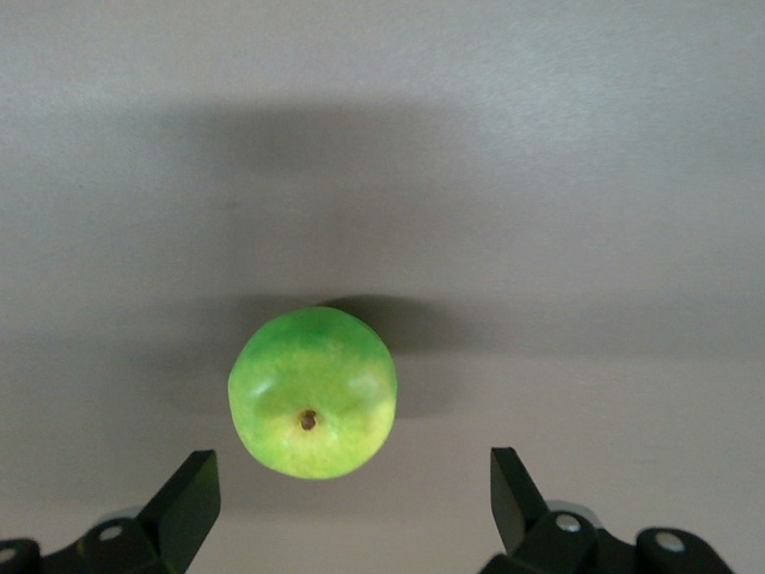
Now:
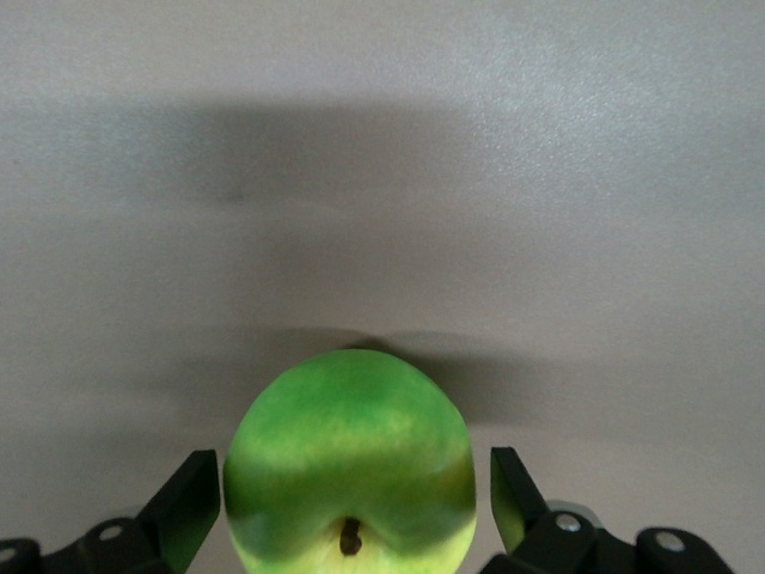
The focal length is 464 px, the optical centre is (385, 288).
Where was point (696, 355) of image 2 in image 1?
[558, 305]
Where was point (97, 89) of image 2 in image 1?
[137, 136]
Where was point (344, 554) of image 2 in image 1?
[304, 429]
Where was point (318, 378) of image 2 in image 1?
[289, 322]
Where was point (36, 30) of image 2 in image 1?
[98, 100]
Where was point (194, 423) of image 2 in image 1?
[211, 366]
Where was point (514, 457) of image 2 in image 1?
on the gripper
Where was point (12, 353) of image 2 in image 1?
[82, 319]
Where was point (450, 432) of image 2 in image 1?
[373, 353]
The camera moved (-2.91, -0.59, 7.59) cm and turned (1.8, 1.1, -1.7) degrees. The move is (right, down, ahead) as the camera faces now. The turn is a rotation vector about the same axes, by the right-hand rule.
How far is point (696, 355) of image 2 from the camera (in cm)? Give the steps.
Same point in image 1: (558, 305)
Lens distortion: small
Without the rotation = (558, 305) rotated by (-1.8, -1.1, 1.7) degrees = (547, 324)
Shift in x = 547 - 696 = -149 px
Pixels from centre = 547 - 385 = 162 px
Depth = (focal length * move right - pixels from centre * move ahead) / shift = (464 * (-2.91) - 162 * 7.59) / (-149) = (-1350.24 - 1229.58) / (-149) = -2579.82 / (-149) = 17.3 cm
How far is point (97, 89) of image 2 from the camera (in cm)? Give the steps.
Same point in image 1: (137, 136)
Lens distortion: small
Without the rotation = (137, 136) rotated by (-1.8, -1.1, 1.7) degrees = (132, 143)
Shift in y = 143 - 89 = 54 px
Pixels from centre = 143 - 288 = -145 px
Depth = (focal length * move down - pixels from centre * move ahead) / shift = (464 * (-0.59) - (-145) * 7.59) / 54 = (-273.76 - (-1100.55)) / 54 = 826.79 / 54 = 15.3 cm
